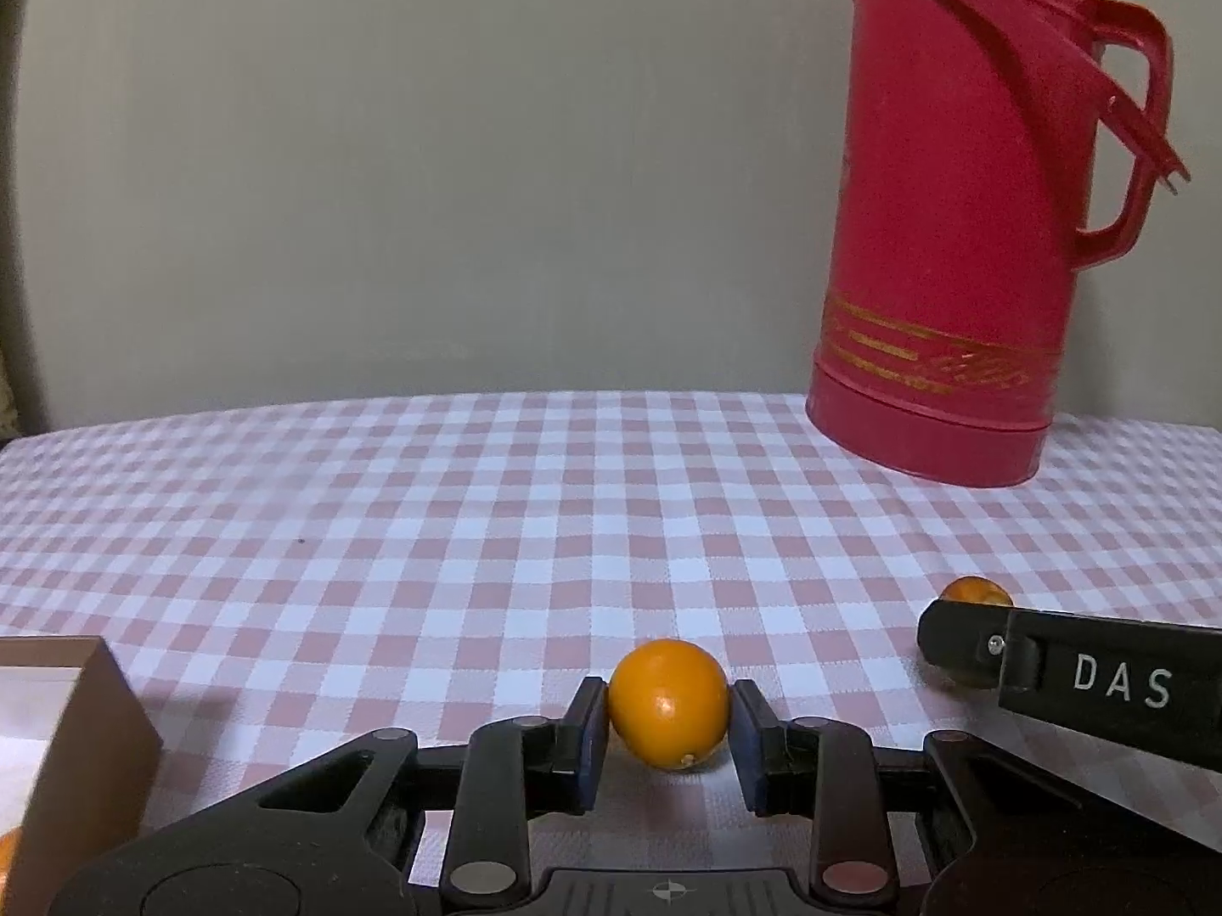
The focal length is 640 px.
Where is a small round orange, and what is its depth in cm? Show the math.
Location: (667, 692)
Endpoints: (668, 639), (668, 770)
Size in pixels = 770 − 639 = 131 px
Real size ≈ 3.1 cm
Distance = focal length × real size / size in pixels = 640 × 3.1 / 131 = 15.1 cm
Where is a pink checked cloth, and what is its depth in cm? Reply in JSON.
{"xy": [304, 577], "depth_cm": 22.2}
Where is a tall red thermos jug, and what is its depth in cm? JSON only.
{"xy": [983, 94], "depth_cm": 20.8}
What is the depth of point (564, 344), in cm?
40.6
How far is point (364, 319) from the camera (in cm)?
38.2
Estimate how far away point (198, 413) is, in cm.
35.9
